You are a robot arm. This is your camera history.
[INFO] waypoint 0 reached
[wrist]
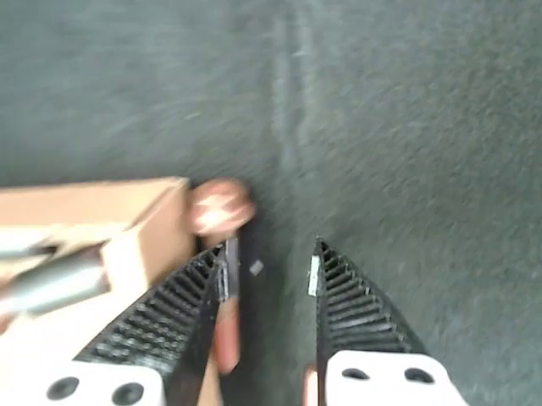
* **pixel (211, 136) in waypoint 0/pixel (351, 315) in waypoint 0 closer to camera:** pixel (351, 315) in waypoint 0
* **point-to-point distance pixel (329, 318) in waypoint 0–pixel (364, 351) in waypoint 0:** 12 mm
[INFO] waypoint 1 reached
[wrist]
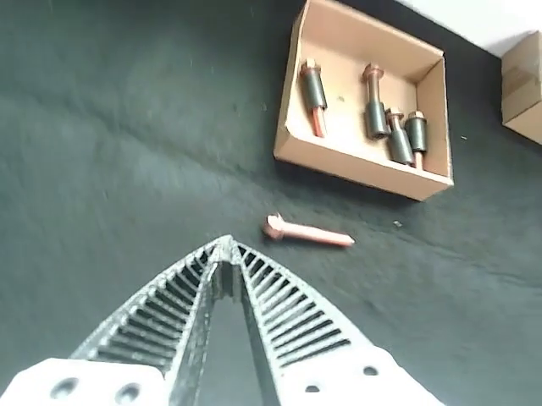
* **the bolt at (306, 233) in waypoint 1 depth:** 290 mm
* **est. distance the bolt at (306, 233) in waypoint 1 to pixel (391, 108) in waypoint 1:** 151 mm
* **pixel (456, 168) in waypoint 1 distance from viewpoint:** 378 mm
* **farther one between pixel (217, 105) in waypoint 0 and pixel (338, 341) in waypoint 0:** pixel (217, 105) in waypoint 0
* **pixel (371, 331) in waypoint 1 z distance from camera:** 298 mm
